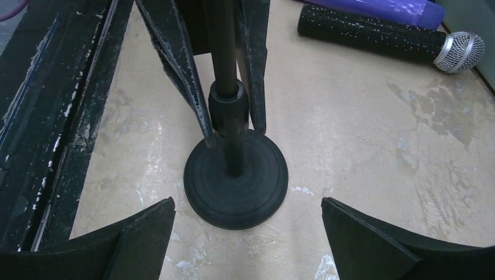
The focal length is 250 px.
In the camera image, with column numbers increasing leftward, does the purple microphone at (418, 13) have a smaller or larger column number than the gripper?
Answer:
Smaller.
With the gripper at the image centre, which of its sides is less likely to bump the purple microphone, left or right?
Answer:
Left.
